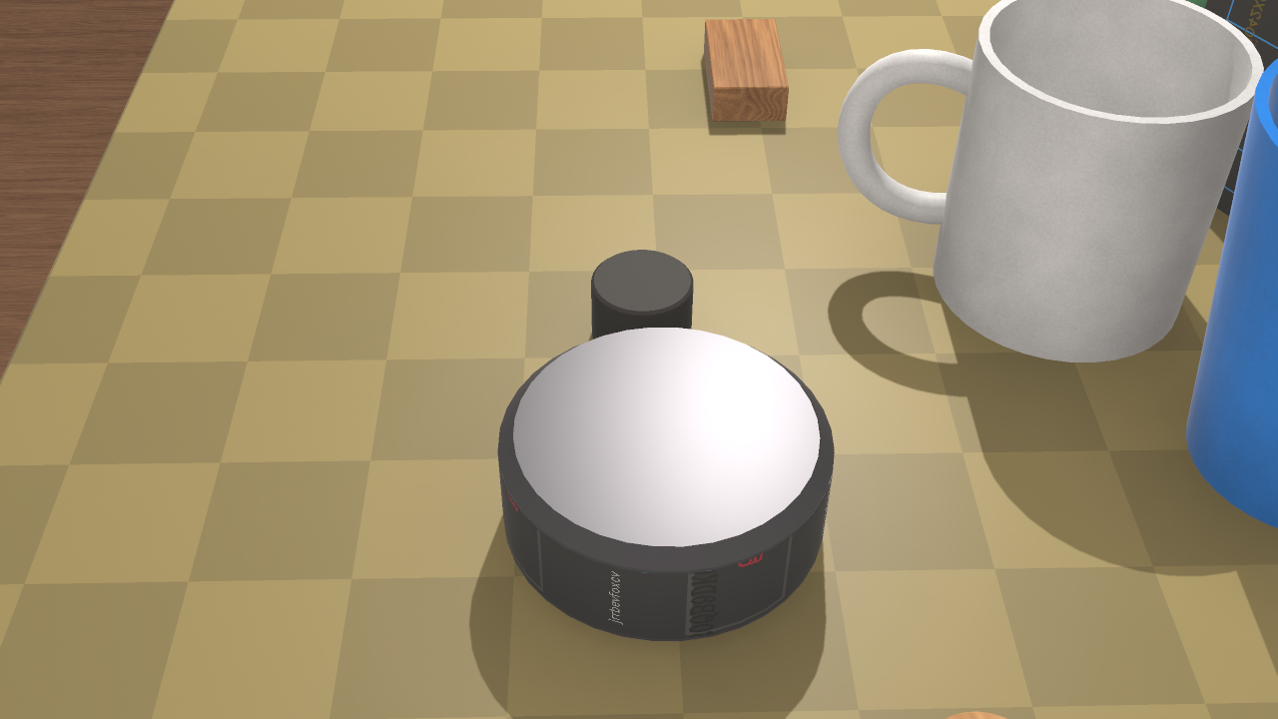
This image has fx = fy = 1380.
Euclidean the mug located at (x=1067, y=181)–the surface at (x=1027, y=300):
4 cm.
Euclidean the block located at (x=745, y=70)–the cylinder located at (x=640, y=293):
14 cm.
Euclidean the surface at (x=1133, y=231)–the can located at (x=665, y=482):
16 cm.
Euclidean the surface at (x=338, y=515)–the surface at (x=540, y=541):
7 cm.
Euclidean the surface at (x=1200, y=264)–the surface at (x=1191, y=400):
8 cm.
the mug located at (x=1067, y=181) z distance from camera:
38 cm.
